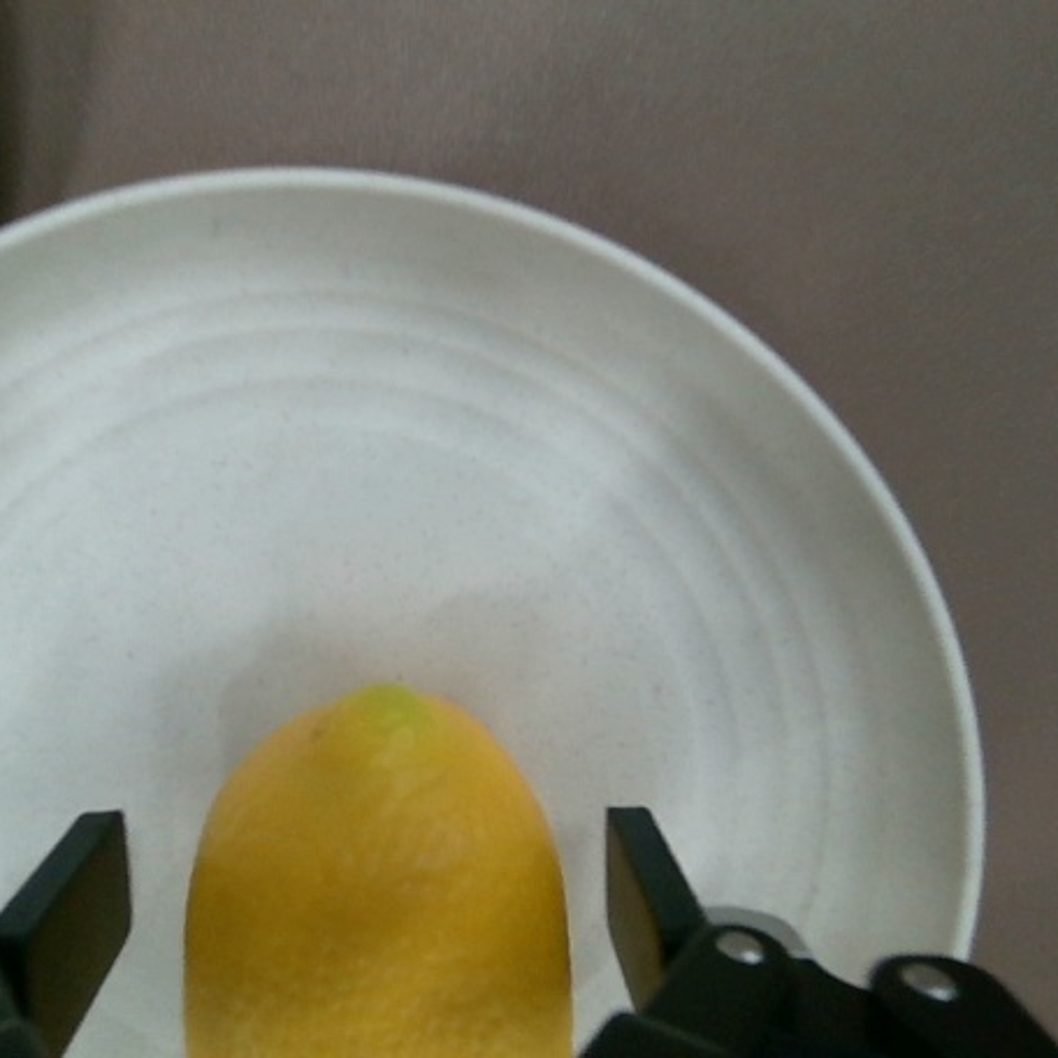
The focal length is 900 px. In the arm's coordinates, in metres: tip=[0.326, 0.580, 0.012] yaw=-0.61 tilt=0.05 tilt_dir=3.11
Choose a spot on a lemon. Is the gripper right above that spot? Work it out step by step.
Lemon: pixel (377, 894)
Going straight down, the gripper lands at: (366, 831)
Error right in the picture ≈ 0.005 m
Error up in the picture ≈ 0.013 m, after correcting for the viewing angle (in raw pixels, the point is below the landing spot)
Picture right, in the arm's axes = (cos(yaw), sin(yaw)) = (cos(-0.61), sin(-0.61)) = (0.820, -0.573)
Picture up, in the arm's axes = (-sin(yaw), cos(yaw)) = (0.573, 0.820)
Move = error right × picture right + error up × picture up = 0.005 × (0.820, -0.573) + 0.013 × (0.573, 0.820) = (0.012, 0.008) m
New position = tip + move = (0.326, 0.580) + (0.012, 0.008) = (0.338, 0.588) m
Length of the move = √(0.012² + 0.008²) = 0.014 m
Lined up (within 0.02 m)? 0.014 < 0.02, so yes
